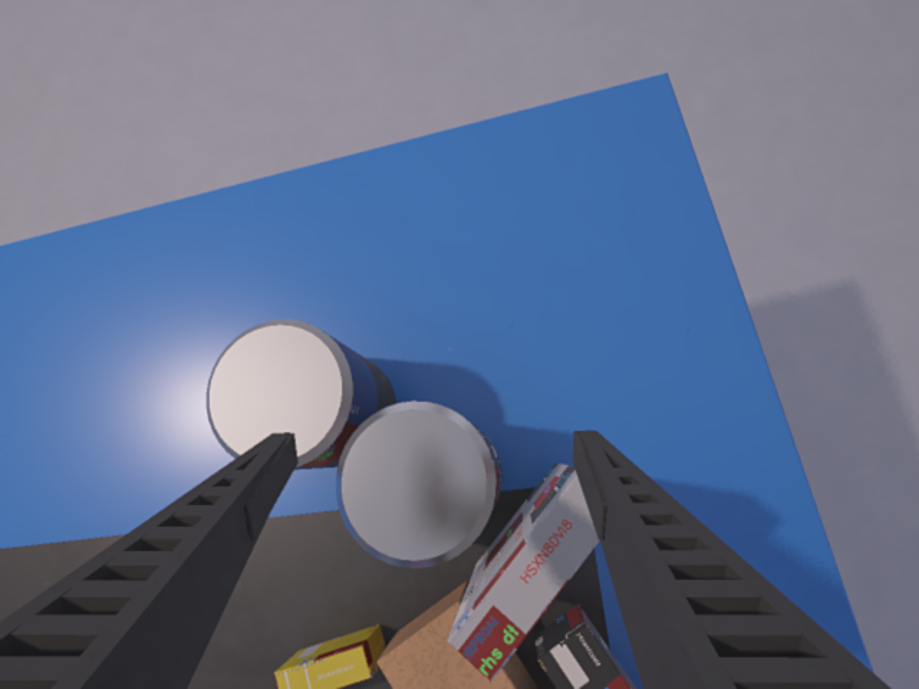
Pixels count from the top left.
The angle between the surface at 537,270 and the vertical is 90 deg.
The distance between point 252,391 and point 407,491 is 0.09 m.
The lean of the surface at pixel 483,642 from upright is 90 deg.
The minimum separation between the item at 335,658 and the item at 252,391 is 0.10 m.
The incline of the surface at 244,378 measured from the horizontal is 0 deg.
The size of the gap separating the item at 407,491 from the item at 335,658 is 0.06 m.
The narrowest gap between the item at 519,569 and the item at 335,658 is 0.07 m.
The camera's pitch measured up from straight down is 13 deg.
